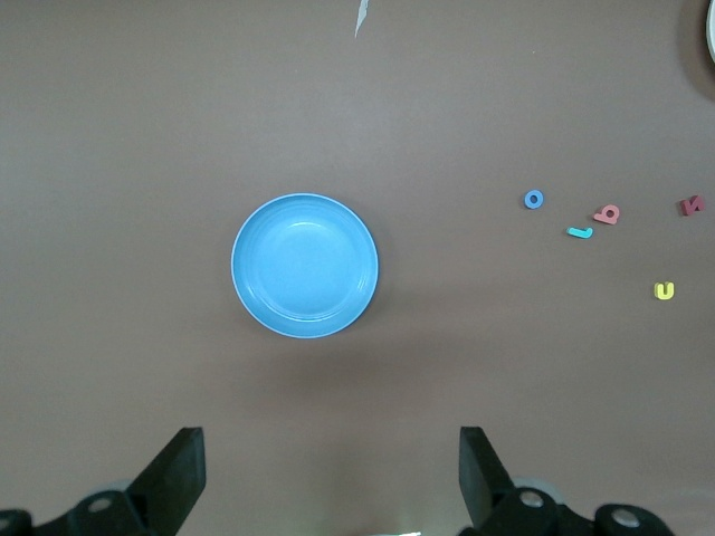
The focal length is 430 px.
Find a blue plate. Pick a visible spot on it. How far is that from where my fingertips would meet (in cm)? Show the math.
Where the fingertips would meet: at (333, 436), depth ≈ 16.4 cm
Blue plate: at (304, 259), depth ≈ 59.7 cm
Ahead = object depth − fingertip depth = 59.7 − 16.4 = 43.3 cm
Right of the fingertips ≈ -6.7 cm
Down from the fingertips ≈ -8.1 cm
Distance = √(ahead² + right² + down²) = √(43.3² + (-6.7)² + (-8.1)²) = 44.6 cm
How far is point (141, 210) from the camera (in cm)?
59.0
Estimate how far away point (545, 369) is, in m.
0.633
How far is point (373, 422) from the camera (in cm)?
64.5
